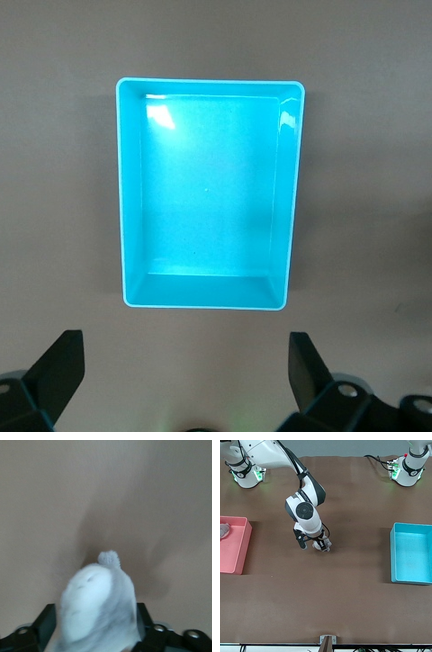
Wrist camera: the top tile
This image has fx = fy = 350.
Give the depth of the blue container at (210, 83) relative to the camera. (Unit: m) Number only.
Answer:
0.456
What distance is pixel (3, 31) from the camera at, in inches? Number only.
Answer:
20.2
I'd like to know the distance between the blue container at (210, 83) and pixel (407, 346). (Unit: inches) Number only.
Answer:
23.3
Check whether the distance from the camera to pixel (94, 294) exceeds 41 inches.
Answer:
nope
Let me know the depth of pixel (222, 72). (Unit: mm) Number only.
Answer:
535
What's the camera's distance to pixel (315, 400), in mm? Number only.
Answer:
108
